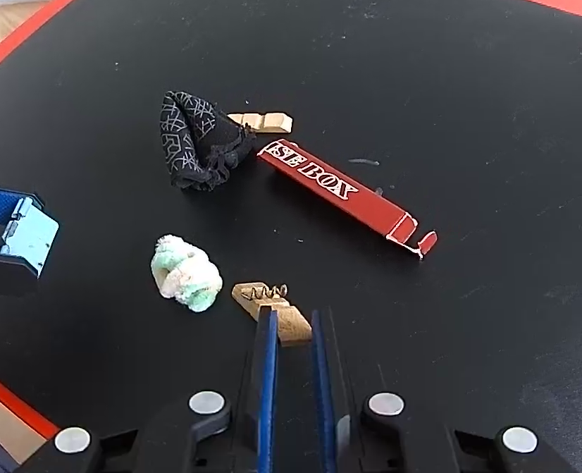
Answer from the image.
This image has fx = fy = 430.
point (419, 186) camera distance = 0.21 m.
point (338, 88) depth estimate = 0.26 m.
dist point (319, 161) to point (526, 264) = 0.11 m.
